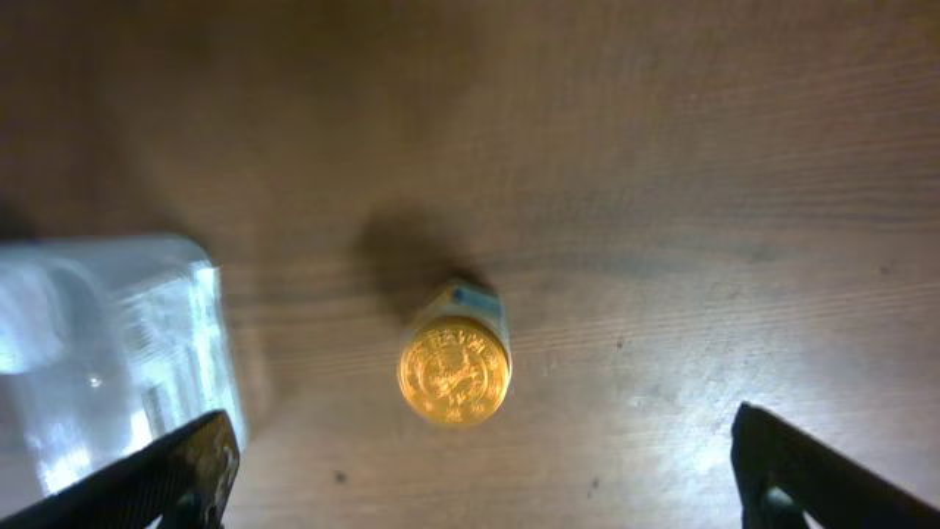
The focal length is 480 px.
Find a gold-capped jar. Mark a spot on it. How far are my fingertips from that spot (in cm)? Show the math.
Where the fingertips would meet: pixel (464, 438), depth ≈ 9.5 cm
Gold-capped jar: pixel (456, 365), depth ≈ 16.4 cm
Ahead = object depth - fingertip depth = 16.4 - 9.5 = 6.9 cm
Right of the fingertips ≈ -0.3 cm
Down from the fingertips ≈ 0.0 cm
Total distance = √(ahead² + right² + down²) = √(6.9² + (-0.3)² + 0.0²) = 6.9 cm
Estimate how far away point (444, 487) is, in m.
0.238
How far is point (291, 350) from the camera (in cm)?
22.8
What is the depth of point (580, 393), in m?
0.222
